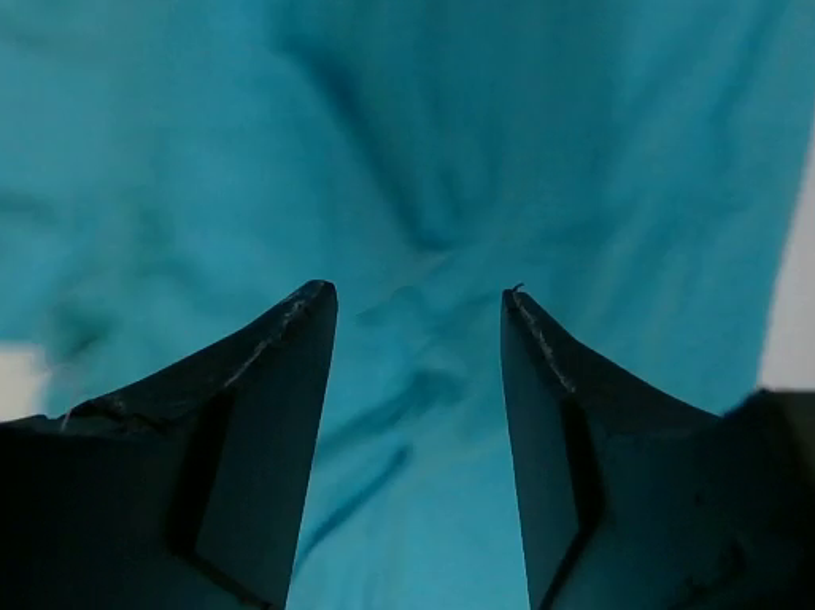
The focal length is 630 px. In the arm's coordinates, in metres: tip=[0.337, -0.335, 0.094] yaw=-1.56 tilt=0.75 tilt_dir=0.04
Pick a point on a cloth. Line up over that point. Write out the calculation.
Cloth: pixel (429, 81)
Going straight down, the gripper lands at: (429, 251)
Offset right in the image: about 0.000 m
Offset up in the image: about 0.060 m
Image right, in the arm's axes = (cos(yaw), sin(yaw)) = (cos(-1.56), sin(-1.56)) = (0.011, -1.000)
Image up, in the arm's axes = (-sin(yaw), cos(yaw)) = (1.000, 0.011)
Move = offset right * image right + offset up * image up = 0.000 * (0.011, -1.000) + 0.060 * (1.000, 0.011) = (0.060, 0.001) m
New position = tip + move = (0.337, -0.335) + (0.060, 0.001) = (0.397, -0.334) m
Distance to move = sqrt(0.060^2 + 0.001^2) = 0.060 m
Already lined up (within 0.02 m)? 0.060 >= 0.02, so no
